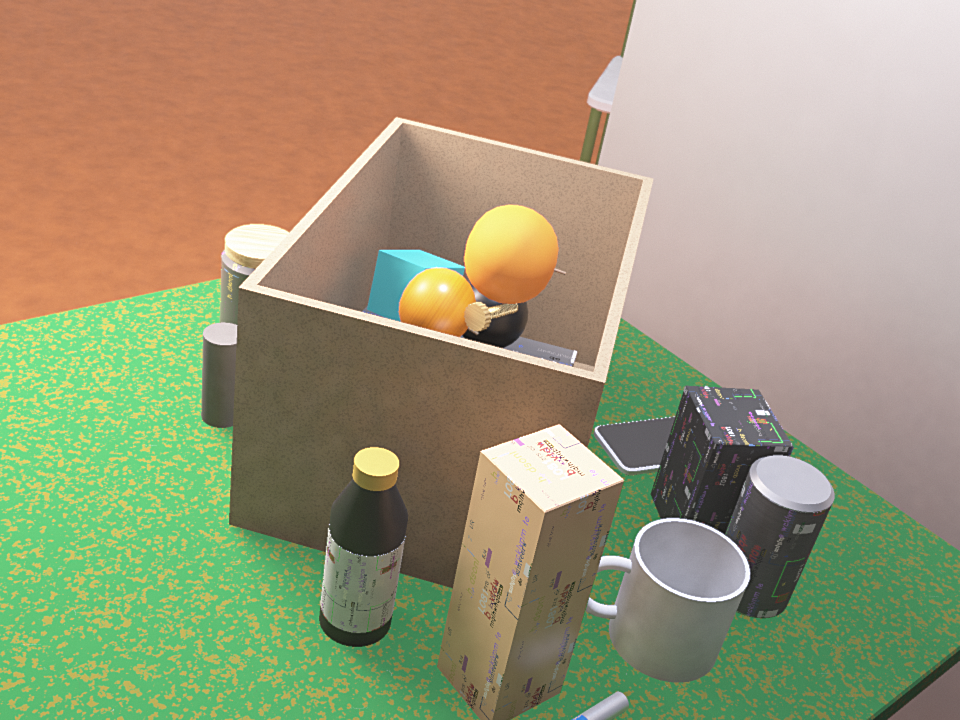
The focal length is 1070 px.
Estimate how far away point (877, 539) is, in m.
0.97
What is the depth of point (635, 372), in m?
1.15
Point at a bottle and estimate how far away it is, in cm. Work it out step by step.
Position in the image: (364, 552)
Edge pixels: (327, 541), (402, 552)
Span in pixels = sqrt((402 - 327)**2 + (552 - 541)**2) = 76 px
Physical span ~ 5.2 cm
Depth = focal length * physical span / span in pixels = 1070 * 5.2 / 76 = 73.2 cm
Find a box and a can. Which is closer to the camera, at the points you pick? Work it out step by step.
Box: at (526, 570), depth ~ 65.0 cm
Can: at (777, 529), depth ~ 80.8 cm
Comparison: 65.0 < 80.8
Closer: box
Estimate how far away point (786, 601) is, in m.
0.86
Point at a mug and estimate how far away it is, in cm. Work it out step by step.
Position in the image: (667, 616)
Edge pixels: (635, 667), (694, 522)
Span in pixels = sqrt((694 - 635)**2 + (667 - 522)**2) = 157 px
Physical span ~ 11.8 cm
Depth = focal length * physical span / span in pixels = 1070 * 11.8 / 157 = 80.4 cm
